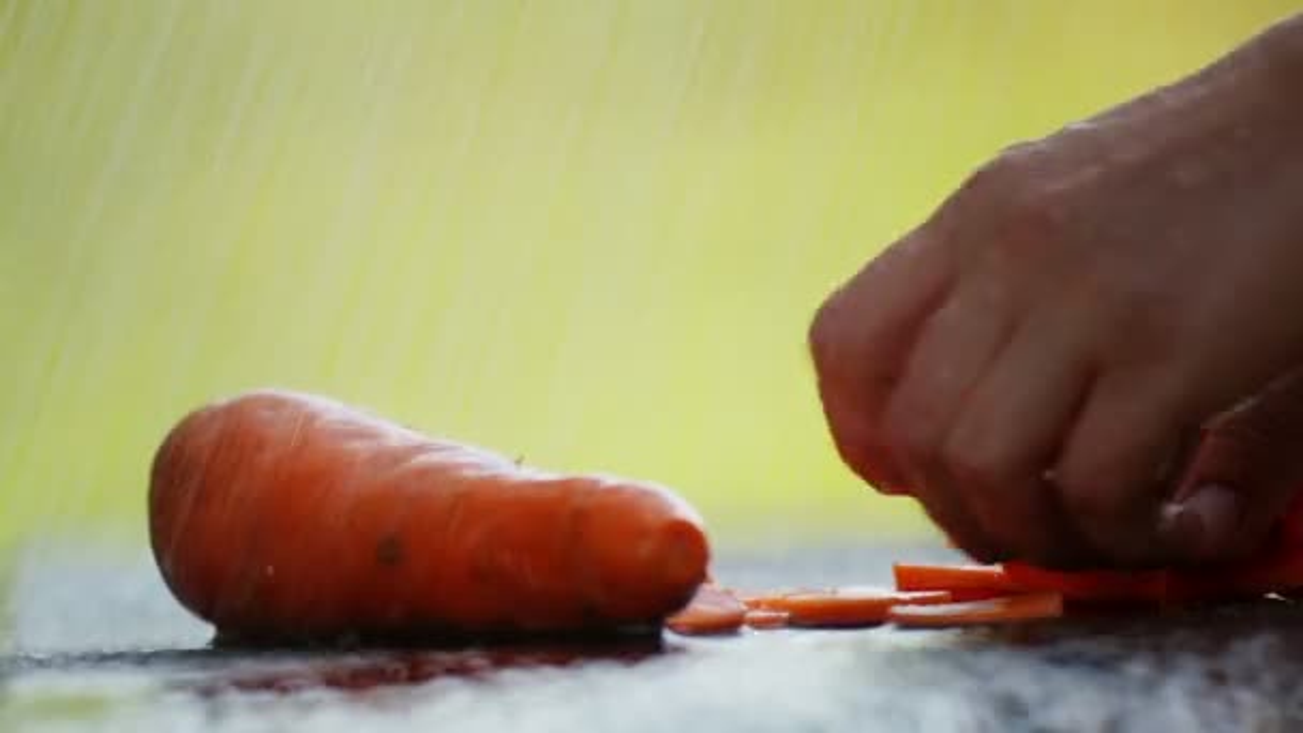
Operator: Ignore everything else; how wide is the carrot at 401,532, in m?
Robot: 0.040 meters
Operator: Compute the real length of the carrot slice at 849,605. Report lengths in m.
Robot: 0.034 meters
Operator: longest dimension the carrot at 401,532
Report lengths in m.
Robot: 0.111 meters
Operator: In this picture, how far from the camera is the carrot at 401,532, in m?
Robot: 0.537 meters
